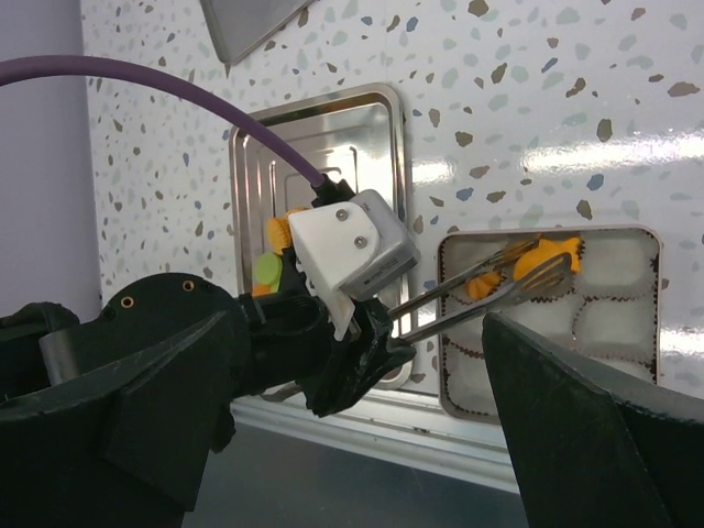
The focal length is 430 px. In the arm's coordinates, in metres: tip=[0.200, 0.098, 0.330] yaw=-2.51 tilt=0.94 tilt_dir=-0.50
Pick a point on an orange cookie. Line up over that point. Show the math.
Orange cookie: at (545, 259)
Going straight down, the gripper lands at: (516, 275)
Gap right in the image ≈ 0.023 m
Gap up in the image ≈ 0.015 m
Image right, in the arm's axes = (cos(yaw), sin(yaw)) = (cos(-2.51), sin(-2.51)) = (-0.807, -0.590)
Image up, in the arm's axes = (-sin(yaw), cos(yaw)) = (0.590, -0.807)
Move = gap right · image right + gap up · image up = 0.023 · (-0.807, -0.590) + 0.015 · (0.590, -0.807) = (-0.010, -0.026) m
Goal = tip + move = (0.200, 0.098) + (-0.010, -0.026) = (0.190, 0.072) m
Length of the move = √((-0.010)² + (-0.026)²) = 0.028 m
Lined up before the move (within 0.02 m)? 0.028 ≥ 0.02, so no
